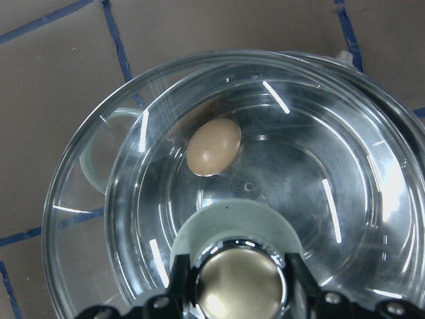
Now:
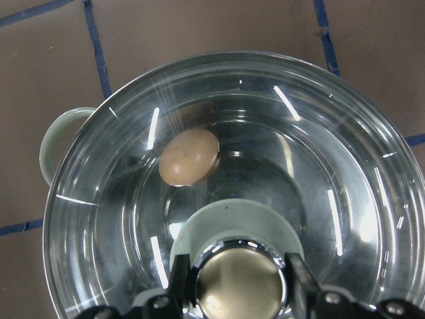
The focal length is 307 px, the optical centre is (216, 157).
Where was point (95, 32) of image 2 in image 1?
[116, 30]
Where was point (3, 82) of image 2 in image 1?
[30, 86]
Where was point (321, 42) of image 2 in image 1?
[337, 18]
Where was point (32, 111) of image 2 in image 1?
[60, 111]
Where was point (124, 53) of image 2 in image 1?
[145, 47]
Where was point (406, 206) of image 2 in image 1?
out of view
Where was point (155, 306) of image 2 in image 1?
on the gripper
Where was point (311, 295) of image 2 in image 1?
on the gripper
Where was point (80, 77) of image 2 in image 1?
[104, 74]
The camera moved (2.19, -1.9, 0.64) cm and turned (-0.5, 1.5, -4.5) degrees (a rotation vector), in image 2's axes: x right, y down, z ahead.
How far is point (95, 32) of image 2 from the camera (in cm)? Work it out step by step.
Match in image 1: (116, 30)
Lens distortion: small
With the camera's turn undone = (116, 30) rotated by (0.5, -1.5, 4.5) degrees = (117, 18)
Disparity in x = 117 - 95 = 22 px
Pixels from centre = 117 - 216 = -99 px
Depth = (focal length · move right - pixels from centre · move ahead) / disparity = (307 · 2.19 - (-99) · 0.64) / 22 = (672.33 - (-63.36)) / 22 = 735.69 / 22 = 33.4 cm
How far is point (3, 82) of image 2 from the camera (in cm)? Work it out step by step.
Match in image 1: (30, 86)
Lens distortion: small
With the camera's turn undone = (30, 86) rotated by (0.5, -1.5, 4.5) degrees = (25, 67)
Disparity in x = 25 - 3 = 22 px
Pixels from centre = 25 - 216 = -191 px
Depth = (focal length · move right - pixels from centre · move ahead) / disparity = (307 · 2.19 - (-191) · 0.64) / 22 = (672.33 - (-122.24)) / 22 = 794.57 / 22 = 36.1 cm
